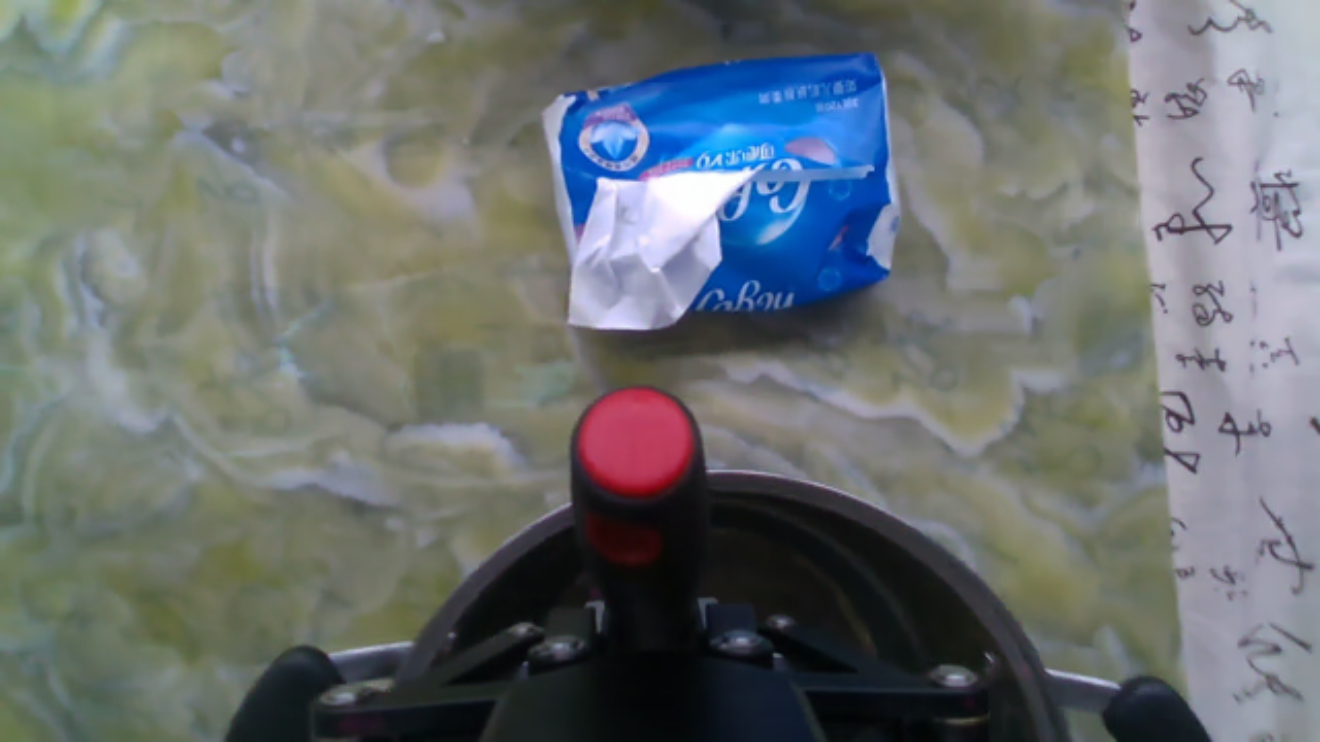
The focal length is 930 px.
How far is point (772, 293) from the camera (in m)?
0.410
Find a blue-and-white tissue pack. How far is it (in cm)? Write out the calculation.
Position in the image: (727, 192)
Endpoints: (559, 213), (893, 168)
Apparent size = sqrt((893 - 559)^2 + (213 - 168)^2) = 337 px
Actual size ≈ 14.2 cm
Distance = focal length * actual size / apparent size = 930 * 14.2 / 337 = 39.2 cm
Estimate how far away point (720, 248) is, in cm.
39.6
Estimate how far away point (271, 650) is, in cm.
43.1
